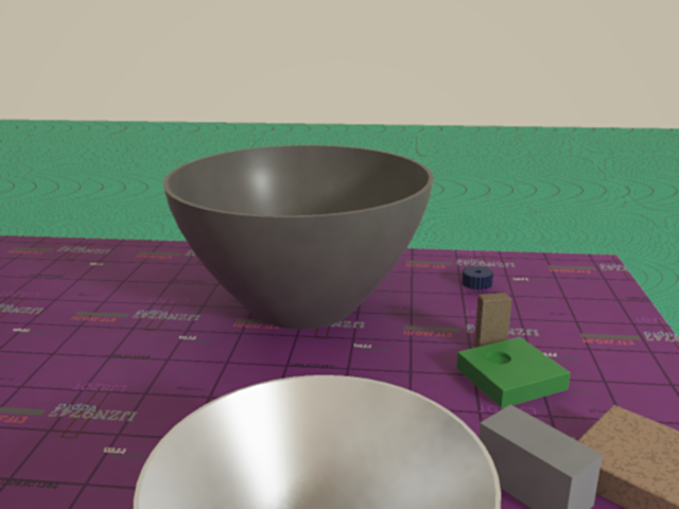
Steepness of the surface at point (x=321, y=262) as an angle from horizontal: 66 deg
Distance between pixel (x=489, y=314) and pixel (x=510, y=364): 5.1 cm
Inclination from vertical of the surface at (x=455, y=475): 27 deg
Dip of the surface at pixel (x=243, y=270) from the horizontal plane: 64 deg
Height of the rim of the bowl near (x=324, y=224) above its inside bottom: 13.3 cm
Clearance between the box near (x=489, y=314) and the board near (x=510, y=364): 0.6 cm
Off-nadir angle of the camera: 68 deg
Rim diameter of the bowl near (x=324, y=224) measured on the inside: 24.1 cm
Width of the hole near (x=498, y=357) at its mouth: 2.0 cm
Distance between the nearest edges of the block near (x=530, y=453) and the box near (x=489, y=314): 13.3 cm
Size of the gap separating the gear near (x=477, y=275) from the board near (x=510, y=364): 12.8 cm
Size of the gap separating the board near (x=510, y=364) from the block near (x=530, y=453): 5.2 cm
